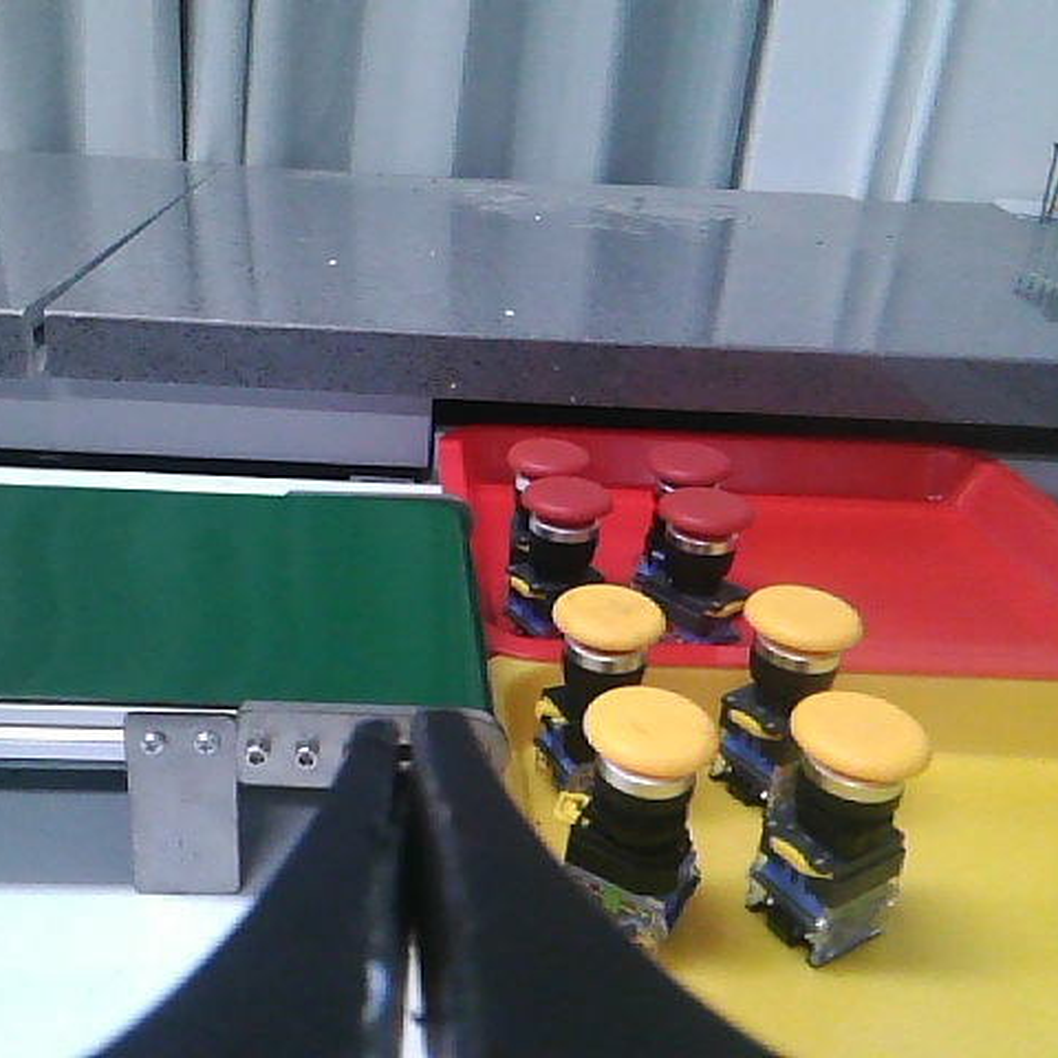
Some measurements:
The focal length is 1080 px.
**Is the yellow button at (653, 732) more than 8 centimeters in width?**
No

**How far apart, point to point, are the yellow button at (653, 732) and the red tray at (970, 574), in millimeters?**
339 millimeters

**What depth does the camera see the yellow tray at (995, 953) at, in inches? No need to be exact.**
13 inches

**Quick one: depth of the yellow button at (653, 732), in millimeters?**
311 millimeters

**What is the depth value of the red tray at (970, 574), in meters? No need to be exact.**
0.57 meters

